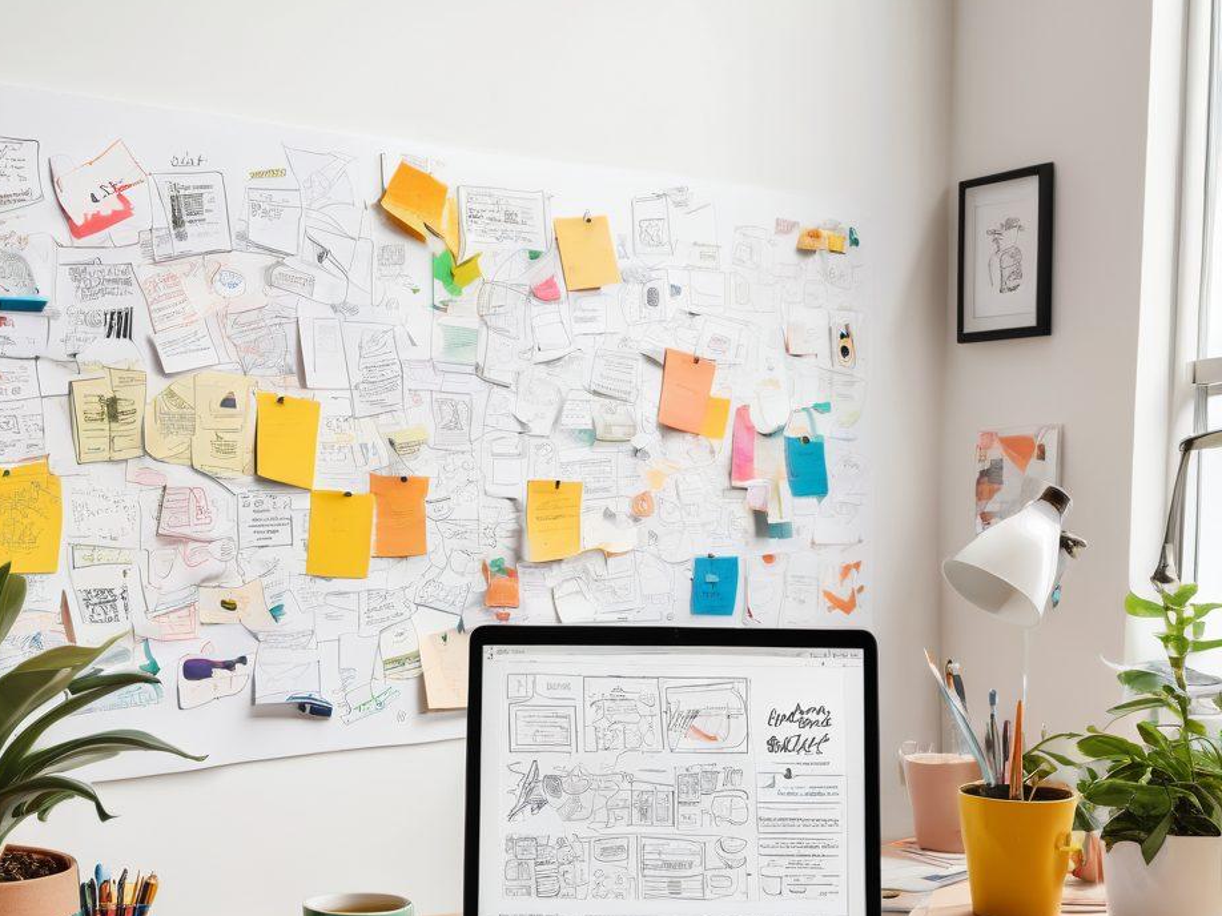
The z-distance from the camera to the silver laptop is 156 cm.
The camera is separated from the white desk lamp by 175 cm.
